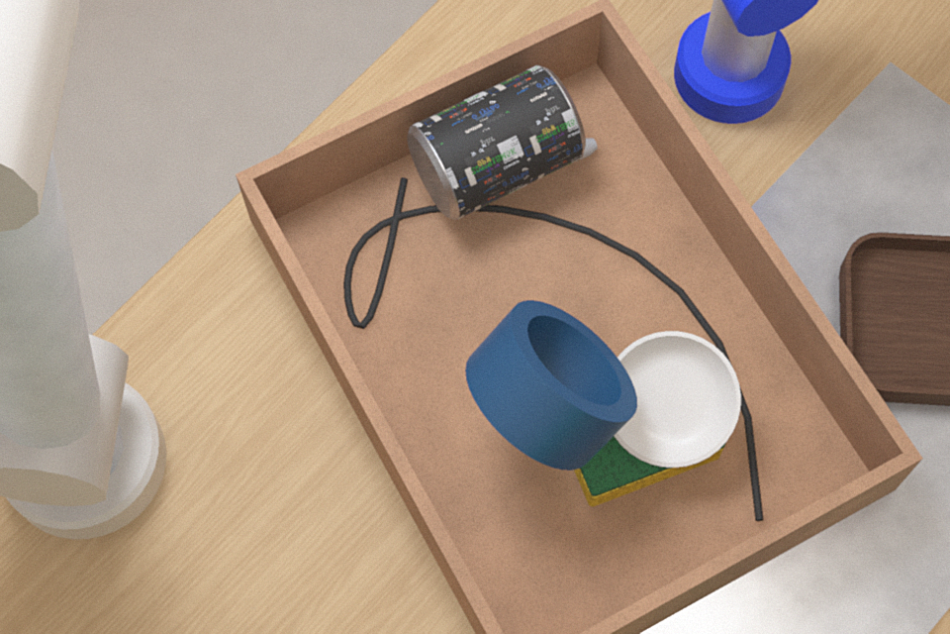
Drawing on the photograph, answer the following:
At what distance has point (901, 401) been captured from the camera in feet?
3.581

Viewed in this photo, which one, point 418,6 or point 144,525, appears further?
point 418,6

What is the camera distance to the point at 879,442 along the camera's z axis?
1.032 m

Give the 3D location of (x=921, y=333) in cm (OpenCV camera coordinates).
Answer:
(31.9, 1.2, 111.1)

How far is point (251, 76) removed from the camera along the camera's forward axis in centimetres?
199.7

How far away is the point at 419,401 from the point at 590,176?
8.52 inches

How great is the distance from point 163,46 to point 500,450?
1116 millimetres

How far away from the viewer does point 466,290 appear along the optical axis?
112.7cm

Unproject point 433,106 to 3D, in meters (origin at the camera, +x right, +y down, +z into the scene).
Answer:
(-0.030, -0.152, 1.125)

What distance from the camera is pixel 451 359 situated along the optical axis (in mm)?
1108

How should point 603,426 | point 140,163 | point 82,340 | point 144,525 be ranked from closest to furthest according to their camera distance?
point 82,340 → point 603,426 → point 144,525 → point 140,163

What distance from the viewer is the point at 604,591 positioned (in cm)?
104.4

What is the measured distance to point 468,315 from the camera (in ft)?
3.675

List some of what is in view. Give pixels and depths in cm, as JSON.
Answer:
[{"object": "can", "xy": [497, 142], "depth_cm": 108.0}]

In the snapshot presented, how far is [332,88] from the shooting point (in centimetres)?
198.9

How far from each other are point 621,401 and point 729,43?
291 millimetres

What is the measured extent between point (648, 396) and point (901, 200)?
26.5 centimetres

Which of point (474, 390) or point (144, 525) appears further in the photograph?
point (144, 525)
